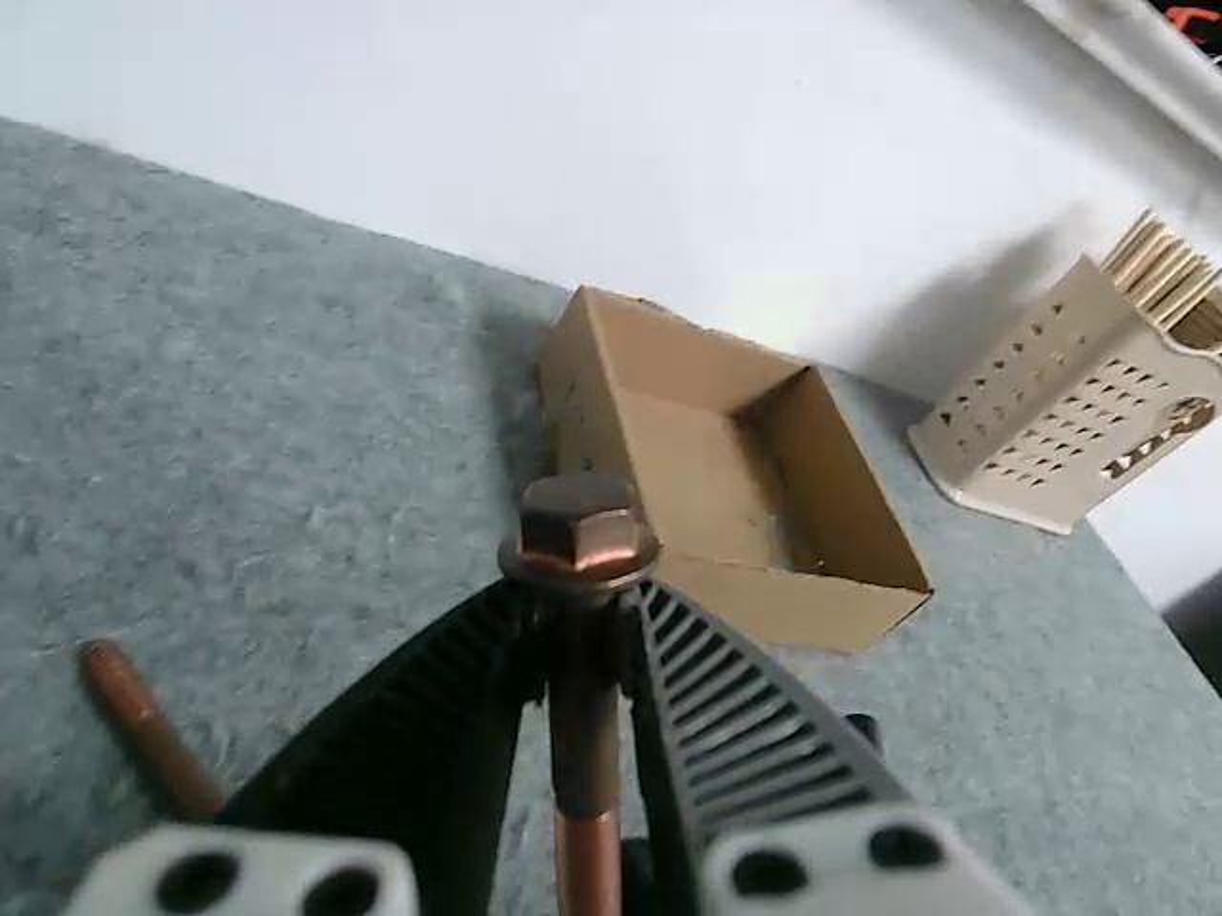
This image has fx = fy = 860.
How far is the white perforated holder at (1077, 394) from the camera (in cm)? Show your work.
Actual size ≈ 15.5 cm
Edge pixels: (976, 509), (1159, 325)
Size in the image = √((1159 - 976)² + (509 - 325)²) = 260 px
Depth = focal length · actual size / size in the image = 860 · 15.5 / 260 = 51.3 cm
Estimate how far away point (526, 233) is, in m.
0.460
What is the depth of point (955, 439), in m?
0.561
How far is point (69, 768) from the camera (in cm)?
21.3
